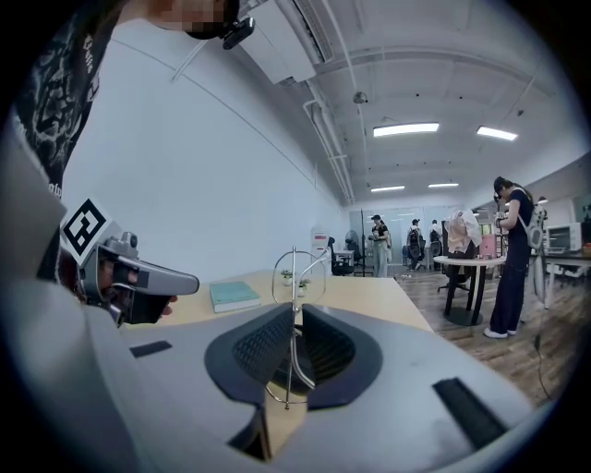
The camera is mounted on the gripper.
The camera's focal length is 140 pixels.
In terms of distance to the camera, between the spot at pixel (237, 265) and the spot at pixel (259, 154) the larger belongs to the spot at pixel (259, 154).
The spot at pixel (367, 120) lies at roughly 2.50 meters from the camera.
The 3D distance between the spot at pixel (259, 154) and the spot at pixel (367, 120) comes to 2.97 meters.
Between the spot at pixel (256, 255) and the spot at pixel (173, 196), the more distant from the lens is the spot at pixel (256, 255).
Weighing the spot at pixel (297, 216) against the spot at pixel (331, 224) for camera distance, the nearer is the spot at pixel (297, 216).
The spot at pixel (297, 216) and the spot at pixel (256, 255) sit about 1.00 meters from each other.
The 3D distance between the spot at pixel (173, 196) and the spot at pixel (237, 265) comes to 0.66 meters.
